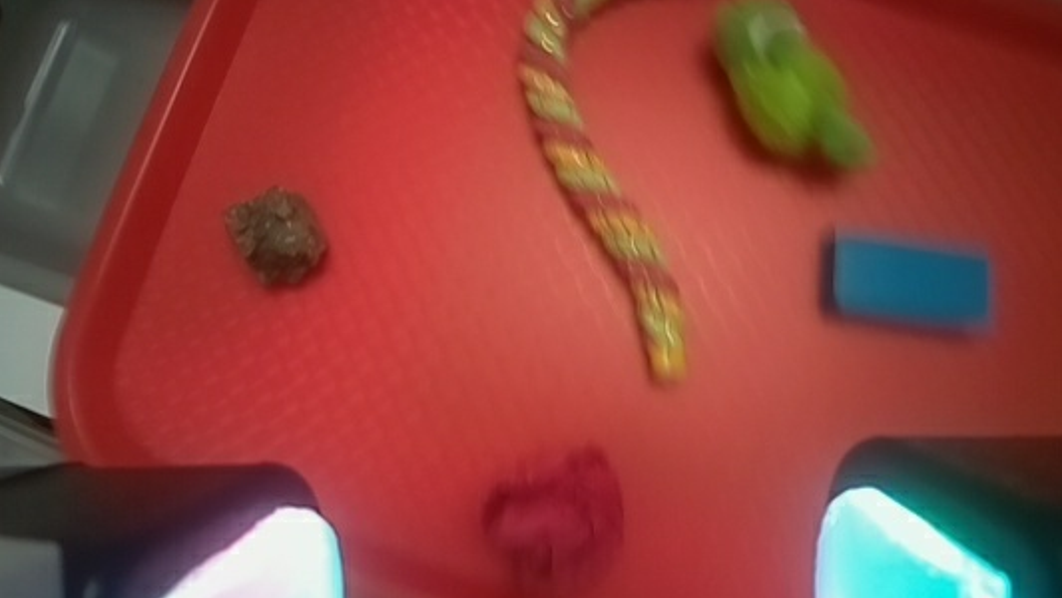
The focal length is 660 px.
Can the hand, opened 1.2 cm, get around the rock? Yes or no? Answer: no
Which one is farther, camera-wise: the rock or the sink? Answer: the sink
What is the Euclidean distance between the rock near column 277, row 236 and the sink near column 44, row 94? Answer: 15.7 cm
